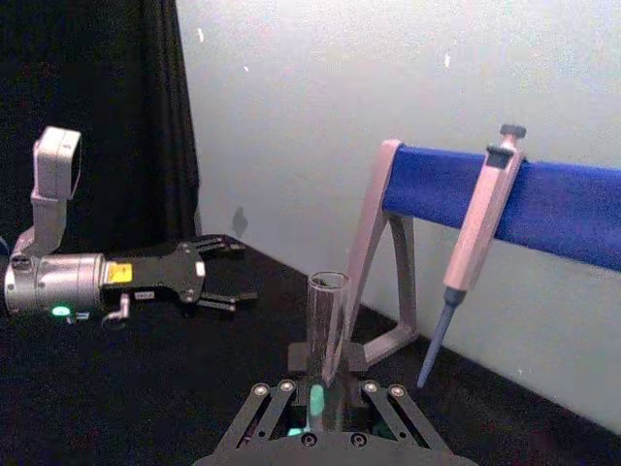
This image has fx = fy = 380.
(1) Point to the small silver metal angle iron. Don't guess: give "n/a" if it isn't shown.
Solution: n/a
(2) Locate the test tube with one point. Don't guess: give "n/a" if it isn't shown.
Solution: (328,311)
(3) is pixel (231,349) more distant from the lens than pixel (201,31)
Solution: no
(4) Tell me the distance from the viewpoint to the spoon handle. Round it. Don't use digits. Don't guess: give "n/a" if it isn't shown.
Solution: n/a
